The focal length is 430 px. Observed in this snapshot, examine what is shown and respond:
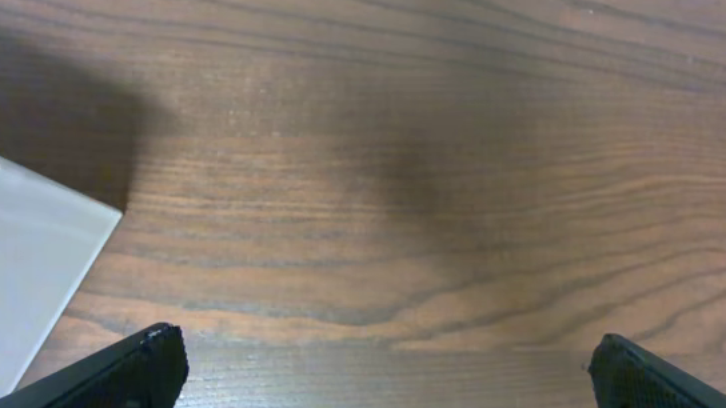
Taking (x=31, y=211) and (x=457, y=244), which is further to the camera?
(x=457, y=244)

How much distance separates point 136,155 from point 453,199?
204mm

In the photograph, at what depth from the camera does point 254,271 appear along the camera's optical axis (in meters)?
0.267

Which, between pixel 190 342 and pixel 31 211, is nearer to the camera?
pixel 31 211

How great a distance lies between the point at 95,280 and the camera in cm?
26.0

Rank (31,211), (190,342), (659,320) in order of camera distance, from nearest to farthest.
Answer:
(31,211) < (190,342) < (659,320)

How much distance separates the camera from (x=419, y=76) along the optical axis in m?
0.304

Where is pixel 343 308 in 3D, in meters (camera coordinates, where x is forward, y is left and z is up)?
(0.265, 0.011, -0.064)

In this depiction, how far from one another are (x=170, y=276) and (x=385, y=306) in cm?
13.0

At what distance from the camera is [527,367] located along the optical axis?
0.264 m

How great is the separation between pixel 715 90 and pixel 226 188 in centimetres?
37.1

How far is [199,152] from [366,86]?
119mm

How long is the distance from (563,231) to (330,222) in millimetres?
157

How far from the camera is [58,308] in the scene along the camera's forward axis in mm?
251

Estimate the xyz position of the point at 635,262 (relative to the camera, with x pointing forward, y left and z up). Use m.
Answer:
(0.284, -0.186, -0.040)

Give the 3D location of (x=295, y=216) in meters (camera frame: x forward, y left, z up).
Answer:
(0.276, 0.042, -0.008)

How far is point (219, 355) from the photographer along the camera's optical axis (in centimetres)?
25.5

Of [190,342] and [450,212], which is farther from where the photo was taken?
[450,212]

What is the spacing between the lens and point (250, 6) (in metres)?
0.307

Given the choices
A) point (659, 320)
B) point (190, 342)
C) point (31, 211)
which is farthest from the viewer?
point (659, 320)

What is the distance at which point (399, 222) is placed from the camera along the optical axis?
27.9cm

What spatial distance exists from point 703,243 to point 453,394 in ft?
0.681

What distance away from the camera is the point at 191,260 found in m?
0.266
